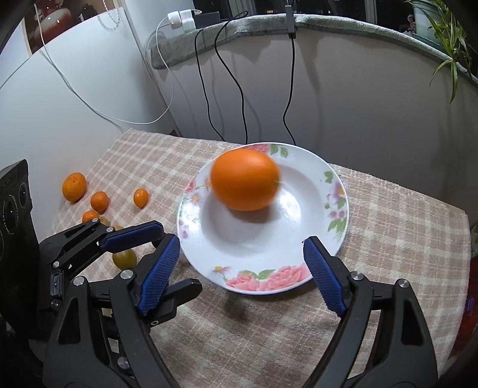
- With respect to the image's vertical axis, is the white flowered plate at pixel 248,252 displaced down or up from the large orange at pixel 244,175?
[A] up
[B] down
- B
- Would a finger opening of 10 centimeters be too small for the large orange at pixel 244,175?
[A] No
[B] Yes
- A
